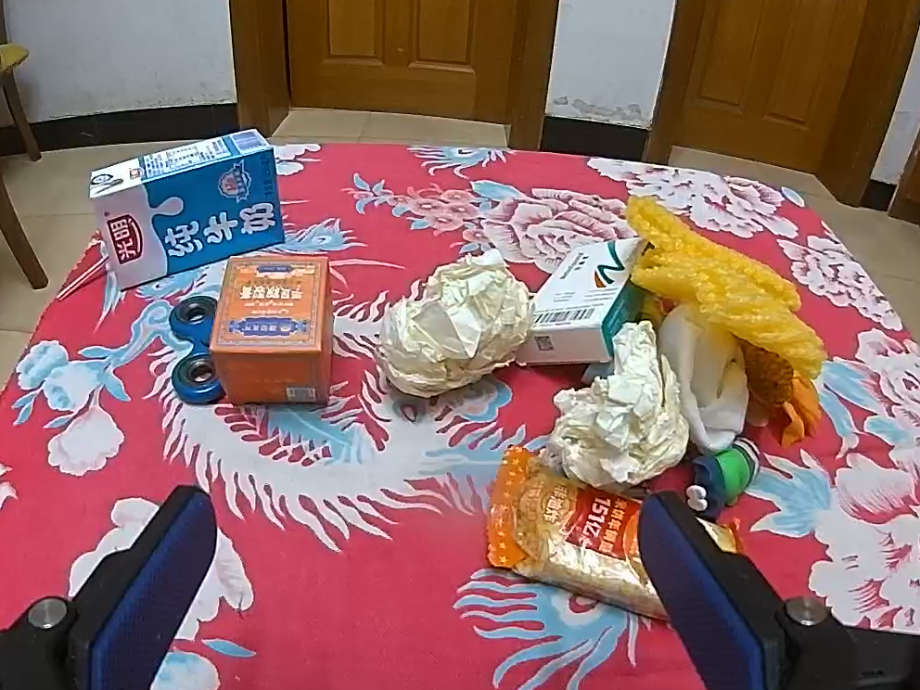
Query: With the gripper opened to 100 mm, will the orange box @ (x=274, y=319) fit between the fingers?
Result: Yep.
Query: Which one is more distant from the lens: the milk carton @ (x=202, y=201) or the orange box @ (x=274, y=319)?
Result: The milk carton.
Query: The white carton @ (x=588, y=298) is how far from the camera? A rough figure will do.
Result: Roughly 254 mm.
